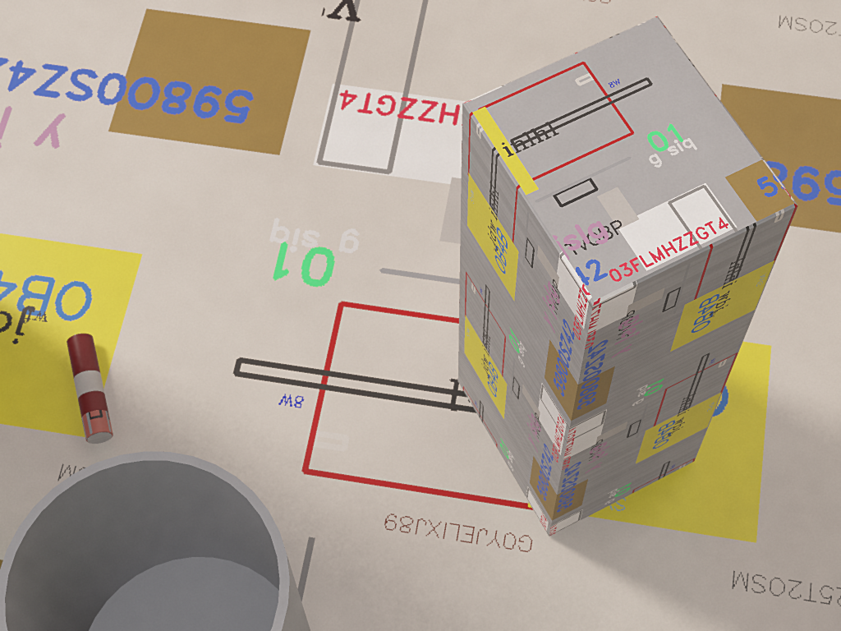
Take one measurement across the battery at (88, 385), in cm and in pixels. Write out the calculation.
Real span: about 4.5 cm
Edge pixels: (78, 333), (100, 442)
Span in pixels = sqrt((100 - 78)^2 + (442 - 333)^2) = 111 px
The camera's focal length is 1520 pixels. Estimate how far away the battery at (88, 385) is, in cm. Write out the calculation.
Depth = focal length * real span / span in pixels = 1520 * 4.5 / 111 = 61.6 cm
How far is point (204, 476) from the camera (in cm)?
47.9
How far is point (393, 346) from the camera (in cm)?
60.6
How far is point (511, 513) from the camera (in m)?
0.574
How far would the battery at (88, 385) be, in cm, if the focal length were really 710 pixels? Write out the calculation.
Depth = focal length * real span / span in pixels = 710 * 4.5 / 111 = 28.8 cm
